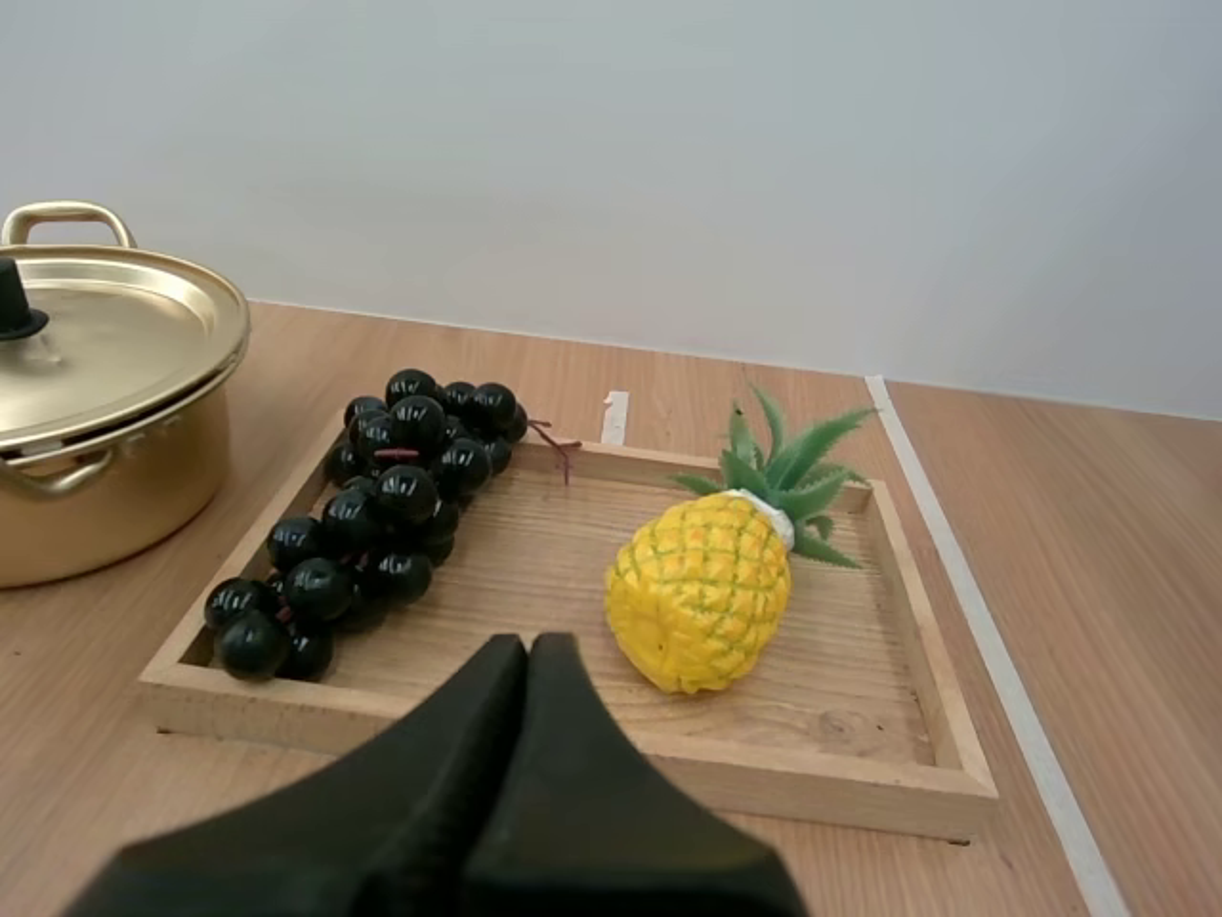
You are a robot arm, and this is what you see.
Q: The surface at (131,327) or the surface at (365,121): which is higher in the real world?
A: The surface at (365,121)
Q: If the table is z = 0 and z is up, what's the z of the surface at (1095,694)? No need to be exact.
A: 0 cm
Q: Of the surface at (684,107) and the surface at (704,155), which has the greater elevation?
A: The surface at (684,107)
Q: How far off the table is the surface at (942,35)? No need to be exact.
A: 20 cm
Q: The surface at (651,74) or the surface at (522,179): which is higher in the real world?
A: The surface at (651,74)
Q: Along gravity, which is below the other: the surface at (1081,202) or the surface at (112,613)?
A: The surface at (112,613)
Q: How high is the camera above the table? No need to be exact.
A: 22 cm
